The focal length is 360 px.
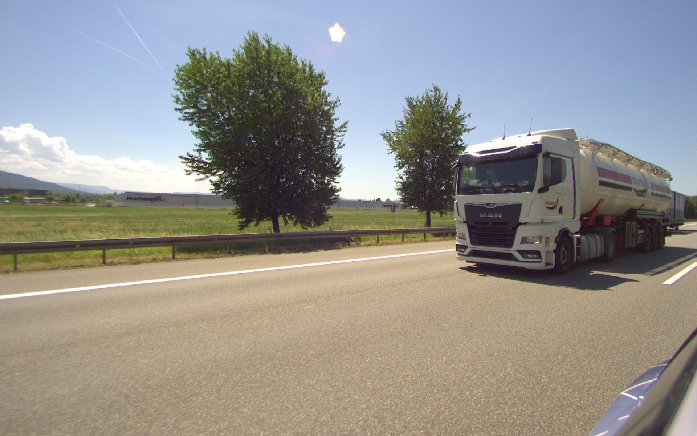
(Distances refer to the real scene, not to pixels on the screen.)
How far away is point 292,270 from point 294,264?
1592mm

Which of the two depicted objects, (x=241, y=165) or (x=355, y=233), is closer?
(x=355, y=233)

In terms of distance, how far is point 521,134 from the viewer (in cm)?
969

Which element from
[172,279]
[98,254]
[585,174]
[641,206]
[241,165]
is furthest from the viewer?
[241,165]

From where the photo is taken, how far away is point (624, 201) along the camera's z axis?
12.8m

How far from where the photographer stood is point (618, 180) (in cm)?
1170

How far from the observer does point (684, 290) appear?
7.03 metres

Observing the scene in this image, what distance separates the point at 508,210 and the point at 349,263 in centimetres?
451

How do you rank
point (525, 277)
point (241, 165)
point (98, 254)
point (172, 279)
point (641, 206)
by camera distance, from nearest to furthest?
point (172, 279), point (525, 277), point (98, 254), point (641, 206), point (241, 165)

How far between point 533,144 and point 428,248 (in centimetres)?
721

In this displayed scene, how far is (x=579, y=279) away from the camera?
8.27m

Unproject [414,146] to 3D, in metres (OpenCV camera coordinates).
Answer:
(6.24, -5.74, 32.12)

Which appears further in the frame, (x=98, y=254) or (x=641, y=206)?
(x=641, y=206)

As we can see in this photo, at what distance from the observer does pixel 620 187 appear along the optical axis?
1201cm

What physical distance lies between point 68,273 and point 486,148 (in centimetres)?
1112

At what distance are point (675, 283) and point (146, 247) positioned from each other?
15.8 m

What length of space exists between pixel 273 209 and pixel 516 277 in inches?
529

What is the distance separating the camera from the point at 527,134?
928cm

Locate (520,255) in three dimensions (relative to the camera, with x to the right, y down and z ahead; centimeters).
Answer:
(439, 99, 898)

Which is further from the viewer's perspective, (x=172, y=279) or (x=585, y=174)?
(x=585, y=174)

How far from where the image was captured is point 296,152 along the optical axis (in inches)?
762

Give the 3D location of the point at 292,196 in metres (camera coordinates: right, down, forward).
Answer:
(-2.93, -0.94, 20.43)

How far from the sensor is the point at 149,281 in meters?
7.71
